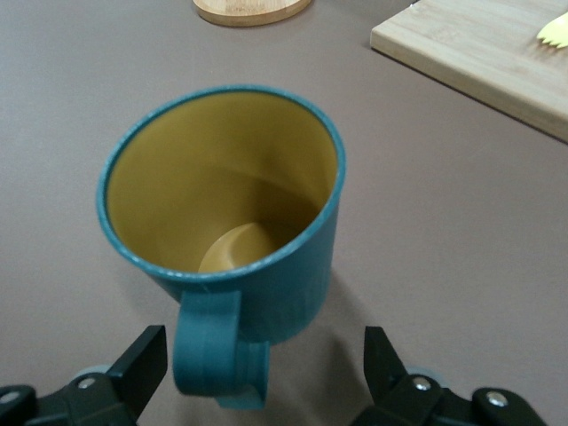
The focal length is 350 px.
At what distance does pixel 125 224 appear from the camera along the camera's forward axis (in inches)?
4.86

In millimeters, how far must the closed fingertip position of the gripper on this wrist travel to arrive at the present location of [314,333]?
28

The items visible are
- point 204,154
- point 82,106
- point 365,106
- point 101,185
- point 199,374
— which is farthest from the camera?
point 82,106

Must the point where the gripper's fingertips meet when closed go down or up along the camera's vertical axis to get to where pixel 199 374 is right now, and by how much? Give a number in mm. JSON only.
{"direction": "up", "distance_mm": 19}

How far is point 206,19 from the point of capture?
36.6 centimetres

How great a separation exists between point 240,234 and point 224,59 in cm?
20.1

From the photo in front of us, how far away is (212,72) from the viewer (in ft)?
1.025

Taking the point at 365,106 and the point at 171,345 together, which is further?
the point at 365,106

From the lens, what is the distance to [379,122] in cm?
26.1

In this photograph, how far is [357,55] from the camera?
1.022 ft

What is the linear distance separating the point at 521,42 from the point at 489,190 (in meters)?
0.149

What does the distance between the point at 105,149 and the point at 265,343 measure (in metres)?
0.206

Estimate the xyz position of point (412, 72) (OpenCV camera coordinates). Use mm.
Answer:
(107, -124, 292)

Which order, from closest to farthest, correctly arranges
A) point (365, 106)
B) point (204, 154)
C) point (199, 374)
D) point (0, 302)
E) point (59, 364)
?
1. point (199, 374)
2. point (204, 154)
3. point (59, 364)
4. point (0, 302)
5. point (365, 106)

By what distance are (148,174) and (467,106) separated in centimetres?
24.2

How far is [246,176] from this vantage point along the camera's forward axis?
0.174 meters

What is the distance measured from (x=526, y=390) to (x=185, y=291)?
0.161 meters

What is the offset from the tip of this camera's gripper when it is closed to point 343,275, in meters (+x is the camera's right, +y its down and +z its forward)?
(0.042, -0.029, 0.029)

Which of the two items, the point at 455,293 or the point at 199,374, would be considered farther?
the point at 455,293

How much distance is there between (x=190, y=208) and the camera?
16.9cm

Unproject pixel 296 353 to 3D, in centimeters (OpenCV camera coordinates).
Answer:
(0.5, 6.9, 17.2)

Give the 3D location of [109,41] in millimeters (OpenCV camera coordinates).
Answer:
(-186, -184, 358)

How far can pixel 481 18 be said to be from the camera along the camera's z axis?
30.1cm

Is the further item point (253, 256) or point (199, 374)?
point (253, 256)

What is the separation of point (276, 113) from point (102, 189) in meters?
0.070

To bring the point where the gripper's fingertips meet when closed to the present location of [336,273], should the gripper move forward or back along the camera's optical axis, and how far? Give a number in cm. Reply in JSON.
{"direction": "forward", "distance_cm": 3.0}

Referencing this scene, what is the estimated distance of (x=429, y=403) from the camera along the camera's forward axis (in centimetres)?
9.6
